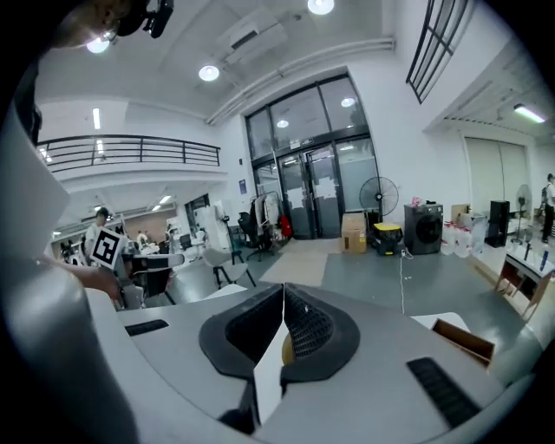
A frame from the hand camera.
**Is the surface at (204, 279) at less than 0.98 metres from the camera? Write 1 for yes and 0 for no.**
0

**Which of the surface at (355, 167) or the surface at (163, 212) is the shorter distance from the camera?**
the surface at (355, 167)

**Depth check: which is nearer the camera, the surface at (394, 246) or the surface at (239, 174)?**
the surface at (394, 246)

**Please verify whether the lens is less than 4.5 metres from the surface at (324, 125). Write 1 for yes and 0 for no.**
1

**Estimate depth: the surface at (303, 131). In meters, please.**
3.18 metres

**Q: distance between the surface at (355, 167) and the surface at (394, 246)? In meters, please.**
2.01 metres

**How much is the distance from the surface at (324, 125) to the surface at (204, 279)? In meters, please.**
4.67 metres

